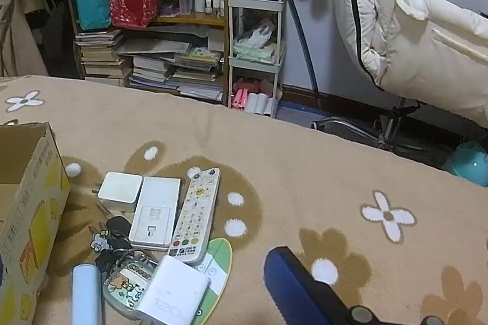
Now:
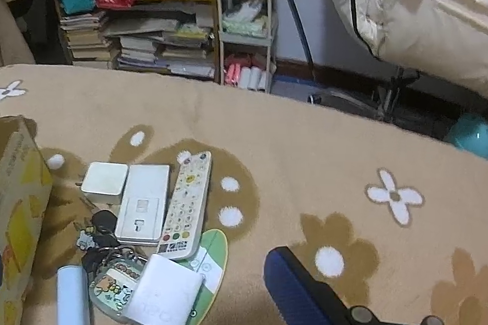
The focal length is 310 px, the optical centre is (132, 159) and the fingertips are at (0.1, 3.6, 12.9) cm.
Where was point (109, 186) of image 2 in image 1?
[123, 195]
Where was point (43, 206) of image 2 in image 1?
[61, 210]
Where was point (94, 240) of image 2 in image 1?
[109, 242]
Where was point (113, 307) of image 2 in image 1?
[125, 303]
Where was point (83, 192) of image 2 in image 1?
[99, 199]
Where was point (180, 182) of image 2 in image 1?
[190, 195]
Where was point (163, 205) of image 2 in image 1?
[174, 214]
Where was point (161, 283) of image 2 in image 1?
[172, 282]
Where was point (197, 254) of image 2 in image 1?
[204, 260]
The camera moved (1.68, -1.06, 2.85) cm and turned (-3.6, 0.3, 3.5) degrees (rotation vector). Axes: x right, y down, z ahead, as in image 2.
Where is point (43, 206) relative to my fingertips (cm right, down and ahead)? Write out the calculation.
Same point in image 1: (61, 210)
Lens distortion: small
Without the rotation = (61, 210) rotated by (3.6, -0.3, -3.5) degrees = (63, 194)
Parallax in x = 63 - 43 = 20 px
Pixels from centre = 63 - 132 = -69 px
Depth = (focal length * move right - pixels from centre * move ahead) / parallax = (310 * 1.68 - (-69) * 2.85) / 20 = (520.8 - (-196.65)) / 20 = 717.45 / 20 = 35.9 cm
Right of the camera ≈ -10.7 cm
Down from the camera ≈ 5.7 cm
Offset = (right, down, depth) - fingertips = (-10.7, 5.7, 35.9) - (0.1, 3.6, 12.9) = (-10.8, 2.1, 23.0) cm
Between the fingers? no
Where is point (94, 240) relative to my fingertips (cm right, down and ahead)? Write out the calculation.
Same point in image 1: (109, 242)
Lens distortion: small
Without the rotation = (109, 242) rotated by (3.6, -0.3, -3.5) degrees = (112, 223)
Parallax in x = 112 - 94 = 18 px
Pixels from centre = 112 - 132 = -20 px
Depth = (focal length * move right - pixels from centre * move ahead) / parallax = (310 * 1.68 - (-20) * 2.85) / 18 = (520.8 - (-57)) / 18 = 577.8 / 18 = 32.1 cm
Right of the camera ≈ -4.0 cm
Down from the camera ≈ 8.7 cm
Offset = (right, down, depth) - fingertips = (-4.0, 8.7, 32.1) - (0.1, 3.6, 12.9) = (-4.1, 5.1, 19.2) cm
Between the fingers? no
